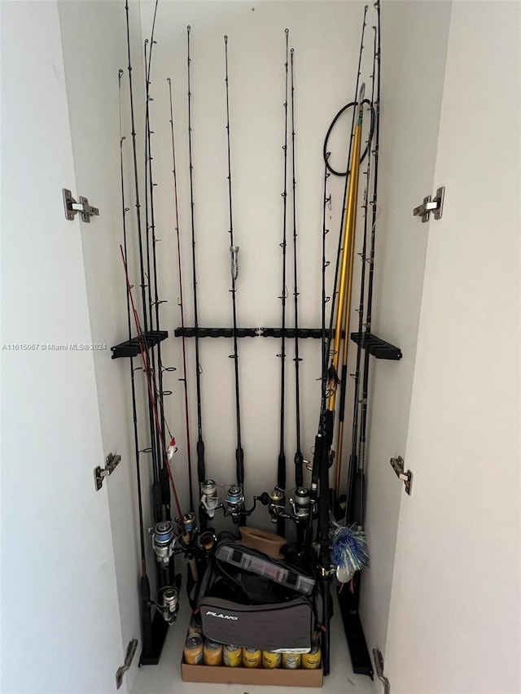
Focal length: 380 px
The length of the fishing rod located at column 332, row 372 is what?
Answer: Measured along its longest side, the fishing rod located at column 332, row 372 is about 76.1 inches.
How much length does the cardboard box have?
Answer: The overall length of the cardboard box works out to 16.2 inches.
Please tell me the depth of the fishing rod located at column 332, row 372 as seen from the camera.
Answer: In this image, the depth of the fishing rod located at column 332, row 372 is roughly 43.7 inches.
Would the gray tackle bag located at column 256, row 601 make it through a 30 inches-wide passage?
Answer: Yes
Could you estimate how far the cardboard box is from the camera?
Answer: The scene depth at the cardboard box is 43.8 inches.
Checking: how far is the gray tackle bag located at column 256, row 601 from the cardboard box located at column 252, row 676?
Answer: As the crow flies, the gray tackle bag located at column 256, row 601 to the cardboard box located at column 252, row 676 is 8.5 inches.
